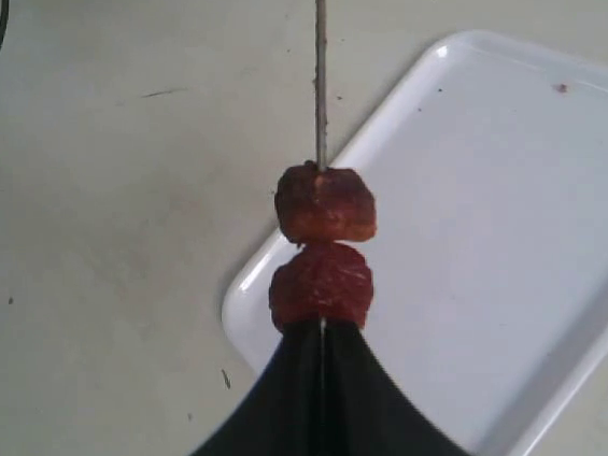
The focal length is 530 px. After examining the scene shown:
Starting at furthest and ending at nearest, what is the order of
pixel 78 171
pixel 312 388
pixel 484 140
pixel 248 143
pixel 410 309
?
pixel 78 171
pixel 248 143
pixel 484 140
pixel 410 309
pixel 312 388

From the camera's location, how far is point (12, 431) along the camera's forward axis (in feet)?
1.336

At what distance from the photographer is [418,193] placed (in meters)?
0.327

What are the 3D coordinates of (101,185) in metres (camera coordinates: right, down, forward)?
(-0.186, -0.039, 0.496)

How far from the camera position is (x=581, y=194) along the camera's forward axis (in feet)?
0.912

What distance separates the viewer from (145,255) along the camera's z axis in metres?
0.425

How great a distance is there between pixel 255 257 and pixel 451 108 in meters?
0.163

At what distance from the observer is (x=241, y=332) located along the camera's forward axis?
0.339 meters

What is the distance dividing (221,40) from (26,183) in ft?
0.829

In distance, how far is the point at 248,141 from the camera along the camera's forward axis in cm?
42.7

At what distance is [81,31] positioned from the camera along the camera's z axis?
25.95 inches

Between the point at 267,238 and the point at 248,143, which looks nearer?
the point at 267,238

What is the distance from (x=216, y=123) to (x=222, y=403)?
0.236 m

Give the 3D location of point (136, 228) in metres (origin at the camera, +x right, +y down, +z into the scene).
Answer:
(-0.139, 0.000, 0.445)

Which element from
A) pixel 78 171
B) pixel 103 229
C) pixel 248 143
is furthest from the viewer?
pixel 78 171

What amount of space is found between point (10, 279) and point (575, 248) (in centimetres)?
46.7

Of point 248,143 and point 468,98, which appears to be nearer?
point 468,98

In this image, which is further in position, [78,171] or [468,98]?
[78,171]

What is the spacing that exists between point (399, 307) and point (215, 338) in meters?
0.128

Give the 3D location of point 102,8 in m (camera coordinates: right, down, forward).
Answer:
(-0.248, -0.272, 0.661)

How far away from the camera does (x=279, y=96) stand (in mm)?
433

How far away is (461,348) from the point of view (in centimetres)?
27.3

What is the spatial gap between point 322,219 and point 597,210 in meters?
0.210
